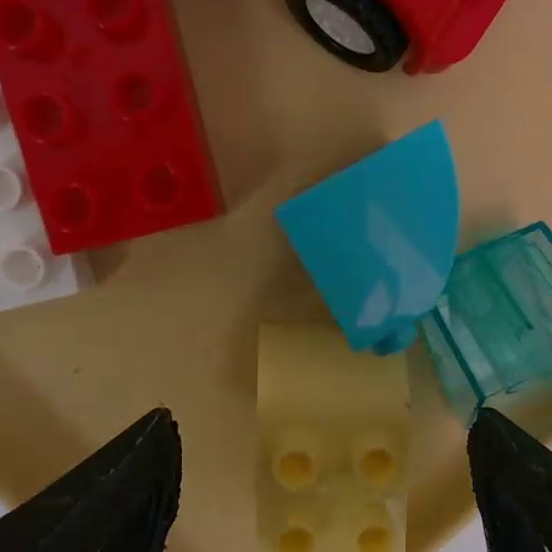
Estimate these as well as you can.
measured fingertip distance to the red block at pixel (x=83, y=38)	8.7 cm
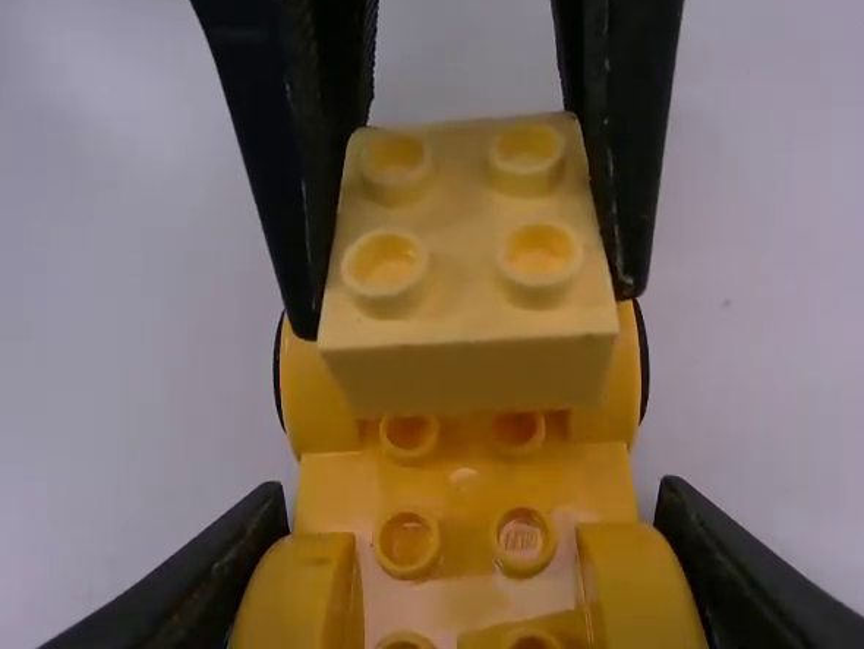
measured fingertip distance to the yellow block at pixel (x=300, y=604)	3.4 cm
